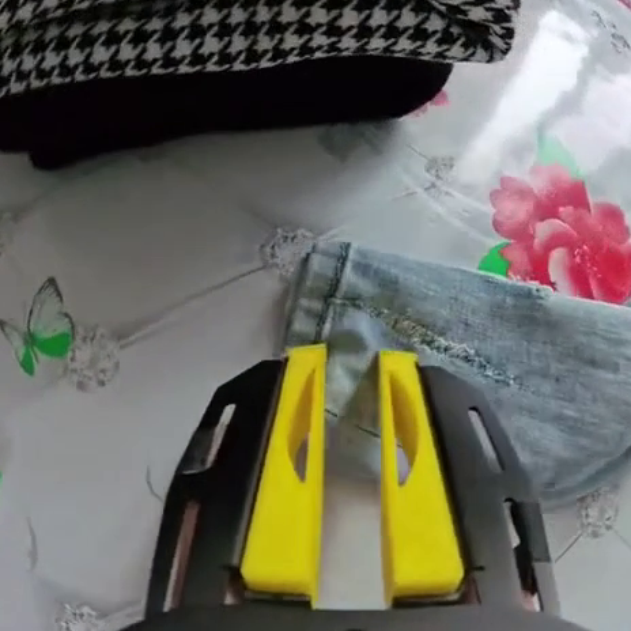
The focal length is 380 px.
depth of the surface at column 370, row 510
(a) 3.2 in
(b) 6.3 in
(b) 6.3 in
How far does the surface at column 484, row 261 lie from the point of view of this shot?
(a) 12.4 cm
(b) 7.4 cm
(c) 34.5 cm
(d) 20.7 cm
(d) 20.7 cm
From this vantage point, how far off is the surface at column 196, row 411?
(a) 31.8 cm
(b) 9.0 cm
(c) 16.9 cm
(c) 16.9 cm
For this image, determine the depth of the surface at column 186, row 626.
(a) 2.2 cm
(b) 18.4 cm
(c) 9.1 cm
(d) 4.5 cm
(d) 4.5 cm
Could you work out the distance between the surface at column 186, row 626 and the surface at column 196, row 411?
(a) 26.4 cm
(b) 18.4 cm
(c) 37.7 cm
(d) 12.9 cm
(d) 12.9 cm
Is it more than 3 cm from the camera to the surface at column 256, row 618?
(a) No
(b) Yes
(b) Yes
